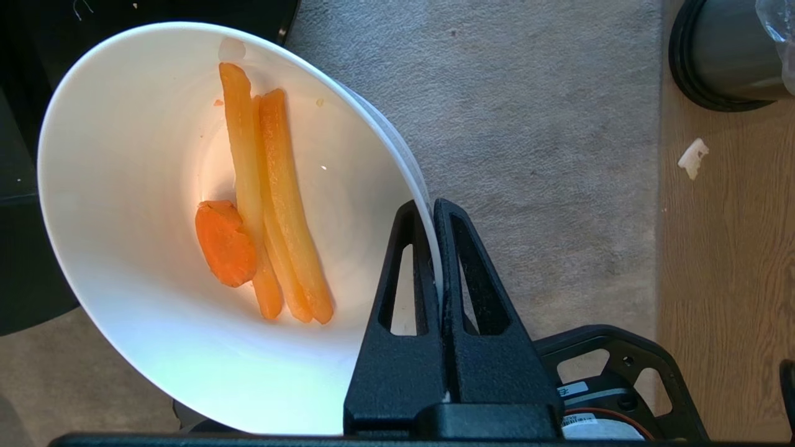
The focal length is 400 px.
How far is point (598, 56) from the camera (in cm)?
66.1
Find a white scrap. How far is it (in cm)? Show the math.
Pixel: (693, 158)
Edge pixels: (686, 171), (702, 140)
Apparent size = √((702 - 686)² + (171 - 140)²) = 35 px
Actual size ≈ 5.8 cm
Distance from the camera = focal length × actual size / apparent size = 400 × 5.8 / 35 = 66.3 cm
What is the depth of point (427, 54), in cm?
67.6
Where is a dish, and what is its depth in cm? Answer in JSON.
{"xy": [154, 185], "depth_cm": 13.6}
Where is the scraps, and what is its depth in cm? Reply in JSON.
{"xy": [266, 205], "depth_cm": 13.2}
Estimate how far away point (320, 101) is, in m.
0.127
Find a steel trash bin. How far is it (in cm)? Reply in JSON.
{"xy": [726, 56], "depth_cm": 57.4}
